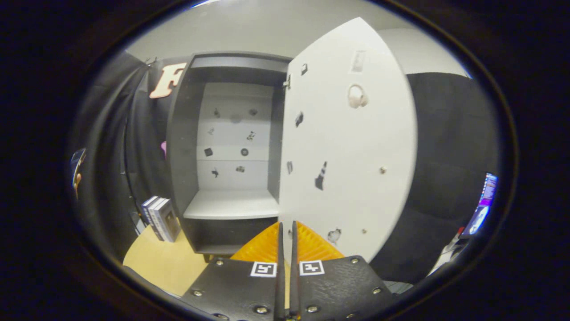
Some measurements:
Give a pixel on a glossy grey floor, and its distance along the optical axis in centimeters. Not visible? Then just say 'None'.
None

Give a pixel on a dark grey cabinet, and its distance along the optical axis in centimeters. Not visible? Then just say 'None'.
(180, 147), 37cm

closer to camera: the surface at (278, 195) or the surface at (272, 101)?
The surface at (278, 195)

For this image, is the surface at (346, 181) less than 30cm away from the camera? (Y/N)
Y

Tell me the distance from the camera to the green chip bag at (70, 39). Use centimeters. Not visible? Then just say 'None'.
None

